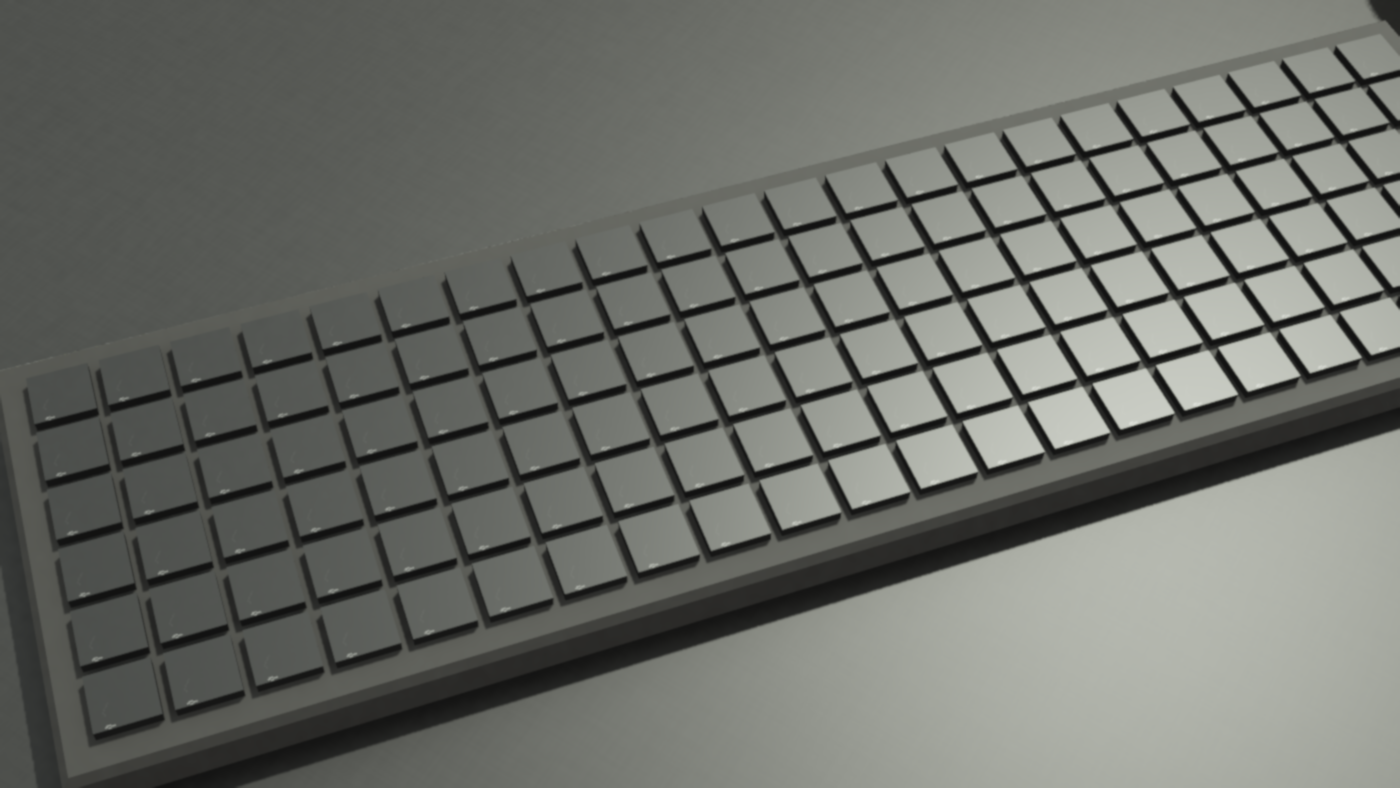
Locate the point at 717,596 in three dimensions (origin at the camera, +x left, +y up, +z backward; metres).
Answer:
(-0.004, -0.050, -0.475)

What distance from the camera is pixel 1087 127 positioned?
570mm

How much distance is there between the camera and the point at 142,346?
517mm

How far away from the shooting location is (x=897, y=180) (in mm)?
556

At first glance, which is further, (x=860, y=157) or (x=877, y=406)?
(x=860, y=157)

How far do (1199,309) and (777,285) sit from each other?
0.12 metres

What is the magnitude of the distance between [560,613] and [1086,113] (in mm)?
229

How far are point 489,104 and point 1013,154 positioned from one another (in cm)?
16.2

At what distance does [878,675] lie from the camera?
0.47m

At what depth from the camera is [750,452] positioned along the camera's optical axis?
495 millimetres

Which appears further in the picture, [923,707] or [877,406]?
[877,406]

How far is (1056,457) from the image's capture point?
0.50 metres

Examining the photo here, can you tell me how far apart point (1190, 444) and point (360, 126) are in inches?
10.49

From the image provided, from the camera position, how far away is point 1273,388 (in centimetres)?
51.3

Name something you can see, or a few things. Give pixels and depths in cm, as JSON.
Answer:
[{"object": "keyboard", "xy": [696, 405], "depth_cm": 50.4}]

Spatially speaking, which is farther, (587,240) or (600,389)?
(587,240)

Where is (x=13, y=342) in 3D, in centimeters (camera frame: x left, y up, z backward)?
(19.2, 1.4, -53.6)

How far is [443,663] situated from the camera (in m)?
0.46
